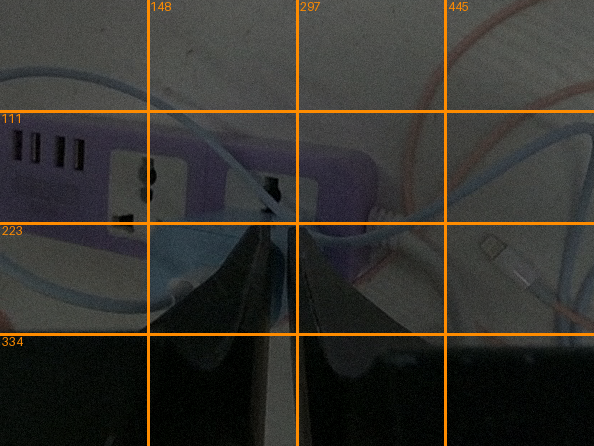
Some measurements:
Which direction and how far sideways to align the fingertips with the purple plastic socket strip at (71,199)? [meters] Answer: My estimate is 0.084 meters left.
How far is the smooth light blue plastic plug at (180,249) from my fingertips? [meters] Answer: Roughly 0.033 meters.
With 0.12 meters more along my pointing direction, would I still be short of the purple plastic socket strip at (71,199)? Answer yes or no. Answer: No.
